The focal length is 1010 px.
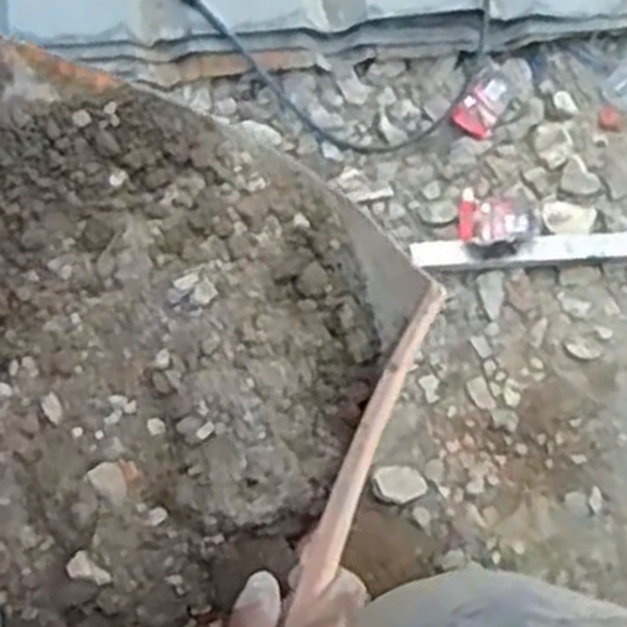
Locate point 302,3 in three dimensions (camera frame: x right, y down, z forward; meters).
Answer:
(-0.017, -0.470, 1.521)

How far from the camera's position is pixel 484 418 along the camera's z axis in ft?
4.710

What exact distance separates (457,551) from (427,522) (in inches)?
2.19

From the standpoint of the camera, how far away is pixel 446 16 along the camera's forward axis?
60.00 inches

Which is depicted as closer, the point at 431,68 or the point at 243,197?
the point at 243,197

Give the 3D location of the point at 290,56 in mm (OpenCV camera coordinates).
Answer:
(-35, -393, 1533)

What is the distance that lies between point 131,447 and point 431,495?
0.886 metres

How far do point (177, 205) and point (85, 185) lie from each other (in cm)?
5.5

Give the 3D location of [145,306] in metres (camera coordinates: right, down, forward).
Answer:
(-0.098, -0.004, 0.585)

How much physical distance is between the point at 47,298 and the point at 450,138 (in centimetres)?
109.5

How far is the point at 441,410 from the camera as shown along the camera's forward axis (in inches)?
56.70

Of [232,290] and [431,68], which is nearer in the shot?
[232,290]

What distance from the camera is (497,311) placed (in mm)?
1498

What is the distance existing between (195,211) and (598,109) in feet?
3.919

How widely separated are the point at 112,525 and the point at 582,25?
4.239 feet

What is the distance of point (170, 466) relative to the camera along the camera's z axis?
566 mm

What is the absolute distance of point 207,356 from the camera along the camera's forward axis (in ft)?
1.860

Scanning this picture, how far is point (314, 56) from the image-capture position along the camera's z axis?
1541 mm

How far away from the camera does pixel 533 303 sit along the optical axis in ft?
4.943

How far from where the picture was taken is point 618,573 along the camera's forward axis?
1.370m
